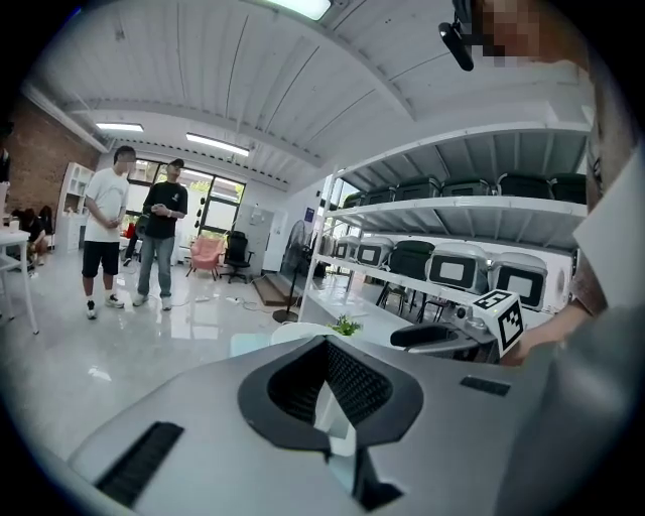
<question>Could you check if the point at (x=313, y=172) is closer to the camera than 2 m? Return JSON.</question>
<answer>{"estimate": false}</answer>
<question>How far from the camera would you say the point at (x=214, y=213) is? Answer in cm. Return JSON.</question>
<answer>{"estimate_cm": 353.6}</answer>
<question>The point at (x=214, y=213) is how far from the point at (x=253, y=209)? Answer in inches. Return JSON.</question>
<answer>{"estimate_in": 47.0}</answer>
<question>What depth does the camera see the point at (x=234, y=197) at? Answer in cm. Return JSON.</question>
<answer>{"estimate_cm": 373.4}</answer>
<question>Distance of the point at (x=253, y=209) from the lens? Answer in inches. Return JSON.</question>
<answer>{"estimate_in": 139.9}</answer>
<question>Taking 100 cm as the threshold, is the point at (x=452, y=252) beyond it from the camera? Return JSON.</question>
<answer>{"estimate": false}</answer>
